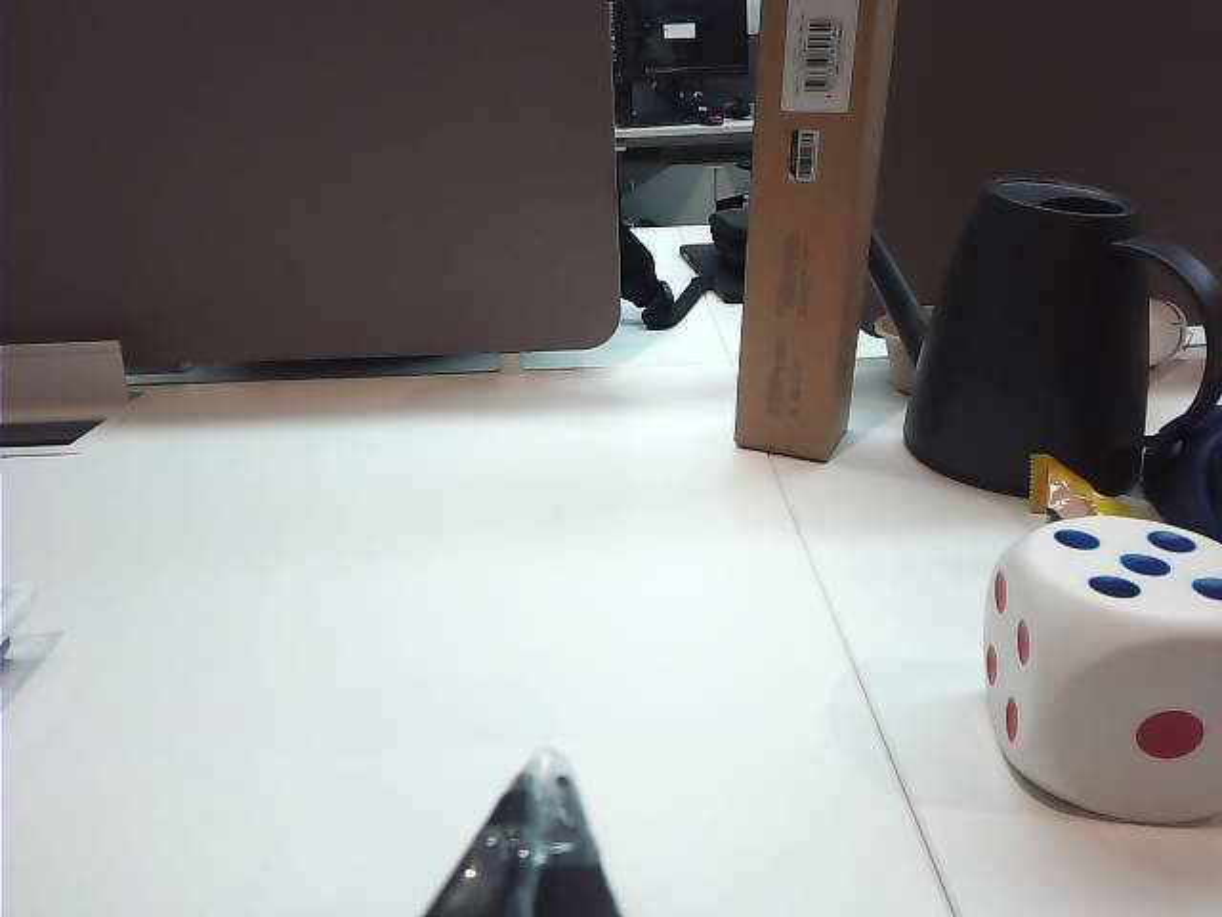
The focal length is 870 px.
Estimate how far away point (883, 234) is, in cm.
73.4
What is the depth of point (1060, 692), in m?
0.30
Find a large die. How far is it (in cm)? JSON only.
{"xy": [1104, 602], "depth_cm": 29.2}
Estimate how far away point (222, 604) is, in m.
0.46
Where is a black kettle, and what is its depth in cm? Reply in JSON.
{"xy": [1028, 354], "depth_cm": 52.2}
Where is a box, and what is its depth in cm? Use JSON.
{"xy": [825, 48], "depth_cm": 49.9}
